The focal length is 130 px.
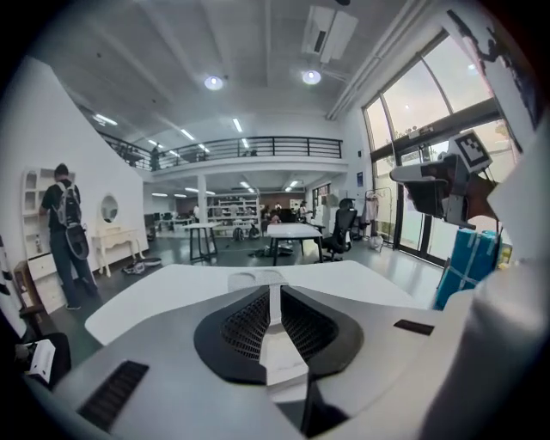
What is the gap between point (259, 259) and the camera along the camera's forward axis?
2639 mm

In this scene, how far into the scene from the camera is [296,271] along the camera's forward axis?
64.0 cm

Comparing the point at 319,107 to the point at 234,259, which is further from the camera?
the point at 319,107

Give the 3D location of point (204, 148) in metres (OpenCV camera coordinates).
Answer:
(-2.748, -2.931, 4.425)

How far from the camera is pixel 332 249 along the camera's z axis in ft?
6.254

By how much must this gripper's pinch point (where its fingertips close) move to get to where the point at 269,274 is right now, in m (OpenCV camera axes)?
(-0.024, 0.142, 0.344)

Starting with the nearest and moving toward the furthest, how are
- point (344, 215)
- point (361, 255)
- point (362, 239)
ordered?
point (344, 215), point (361, 255), point (362, 239)

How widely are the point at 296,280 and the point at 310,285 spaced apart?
74 mm

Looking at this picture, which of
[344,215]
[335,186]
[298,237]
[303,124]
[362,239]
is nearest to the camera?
[298,237]

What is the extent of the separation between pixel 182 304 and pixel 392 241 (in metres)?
4.069

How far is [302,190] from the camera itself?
658.0 cm

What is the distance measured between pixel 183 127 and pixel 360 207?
27.290 feet

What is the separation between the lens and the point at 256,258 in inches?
106.31

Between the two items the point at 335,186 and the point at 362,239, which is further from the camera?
the point at 335,186

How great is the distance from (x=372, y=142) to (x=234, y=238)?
5.493m

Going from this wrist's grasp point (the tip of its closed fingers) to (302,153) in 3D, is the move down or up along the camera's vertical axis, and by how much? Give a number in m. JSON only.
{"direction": "up", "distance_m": 2.591}

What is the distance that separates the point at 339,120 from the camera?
13.461 feet

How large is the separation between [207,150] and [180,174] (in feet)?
4.612

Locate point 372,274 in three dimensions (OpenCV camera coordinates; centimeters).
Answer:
(48.1, 26.0, 51.6)

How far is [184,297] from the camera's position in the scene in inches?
15.66

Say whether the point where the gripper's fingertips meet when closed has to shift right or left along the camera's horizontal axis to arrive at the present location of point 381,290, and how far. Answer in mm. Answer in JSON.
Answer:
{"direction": "right", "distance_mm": 414}

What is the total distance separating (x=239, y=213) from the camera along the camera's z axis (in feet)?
17.848

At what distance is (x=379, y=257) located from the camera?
2306 mm

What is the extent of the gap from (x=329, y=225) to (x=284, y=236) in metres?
4.208

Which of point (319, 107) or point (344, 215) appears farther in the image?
point (319, 107)

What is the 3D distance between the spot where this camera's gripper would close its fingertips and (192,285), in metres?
0.575

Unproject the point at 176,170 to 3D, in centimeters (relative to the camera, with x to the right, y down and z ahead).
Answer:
(-374.8, -196.6, 412.9)
